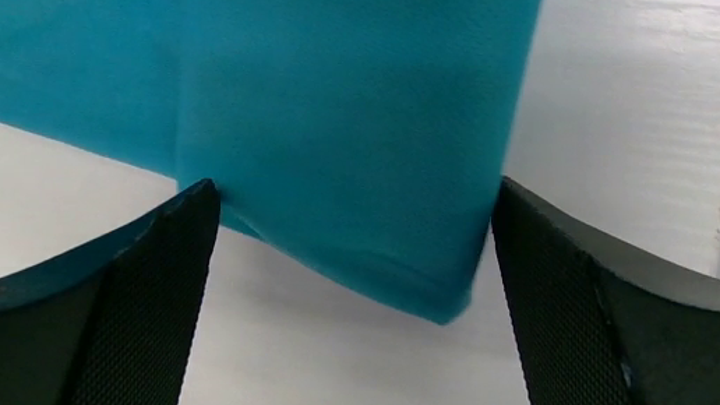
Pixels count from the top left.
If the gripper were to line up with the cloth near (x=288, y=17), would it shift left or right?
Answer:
left
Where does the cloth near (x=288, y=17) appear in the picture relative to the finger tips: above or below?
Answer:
above
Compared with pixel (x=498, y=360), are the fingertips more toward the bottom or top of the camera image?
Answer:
top
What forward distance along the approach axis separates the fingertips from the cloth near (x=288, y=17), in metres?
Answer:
0.025
